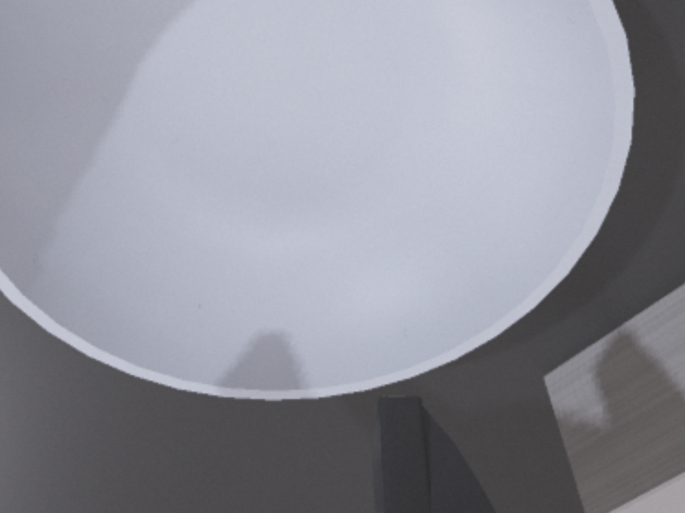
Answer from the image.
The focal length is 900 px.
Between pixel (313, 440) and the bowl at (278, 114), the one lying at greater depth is pixel (313, 440).
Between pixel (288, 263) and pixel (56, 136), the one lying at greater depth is pixel (288, 263).
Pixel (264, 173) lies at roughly 18.5 centimetres from the camera.
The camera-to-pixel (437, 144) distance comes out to 18.2 centimetres.
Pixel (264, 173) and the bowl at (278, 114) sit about 1.4 centimetres from each other.
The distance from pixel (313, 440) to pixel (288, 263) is 7.6 centimetres.
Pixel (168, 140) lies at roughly 17.8 centimetres from the camera.
